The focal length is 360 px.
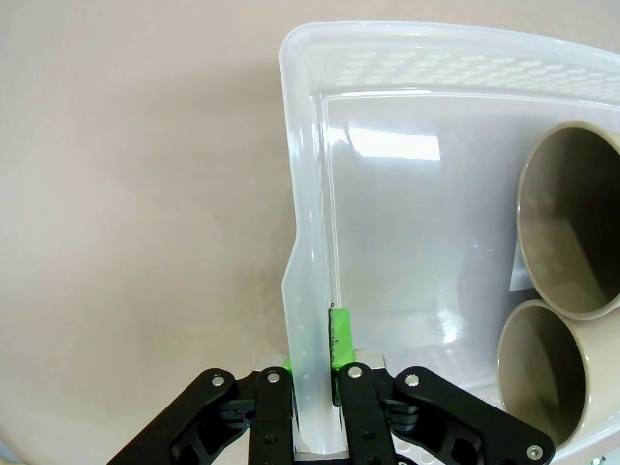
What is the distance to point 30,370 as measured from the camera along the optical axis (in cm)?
24.0

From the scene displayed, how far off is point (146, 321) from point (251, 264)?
8.6cm

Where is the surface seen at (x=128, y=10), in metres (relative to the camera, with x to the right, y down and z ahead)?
(-0.102, -0.125, 0.157)

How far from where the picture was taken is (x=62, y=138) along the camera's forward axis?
18.0 centimetres

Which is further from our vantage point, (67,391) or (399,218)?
(67,391)

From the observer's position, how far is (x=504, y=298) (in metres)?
0.185

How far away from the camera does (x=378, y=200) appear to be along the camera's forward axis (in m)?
0.173

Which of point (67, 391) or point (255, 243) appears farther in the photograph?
point (67, 391)

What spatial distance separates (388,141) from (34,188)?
0.224m

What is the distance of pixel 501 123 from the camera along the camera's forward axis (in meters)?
0.161

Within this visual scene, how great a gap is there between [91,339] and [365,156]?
0.738ft

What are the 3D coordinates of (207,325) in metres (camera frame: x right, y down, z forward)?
(-0.063, 0.057, 0.211)

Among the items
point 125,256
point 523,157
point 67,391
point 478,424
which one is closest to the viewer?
point 478,424

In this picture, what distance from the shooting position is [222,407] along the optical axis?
0.096m

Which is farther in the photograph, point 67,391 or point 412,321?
point 67,391

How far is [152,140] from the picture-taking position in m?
0.179

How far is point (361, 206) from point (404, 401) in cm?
10.1

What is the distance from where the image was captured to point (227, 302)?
20.6 centimetres

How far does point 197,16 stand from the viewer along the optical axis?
15.9 centimetres

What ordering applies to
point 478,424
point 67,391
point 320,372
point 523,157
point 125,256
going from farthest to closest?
point 67,391 > point 125,256 > point 523,157 > point 320,372 > point 478,424

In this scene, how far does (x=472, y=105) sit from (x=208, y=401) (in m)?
0.171

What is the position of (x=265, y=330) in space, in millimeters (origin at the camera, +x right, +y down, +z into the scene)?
(-27, 59, 210)

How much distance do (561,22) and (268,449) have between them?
0.816 feet
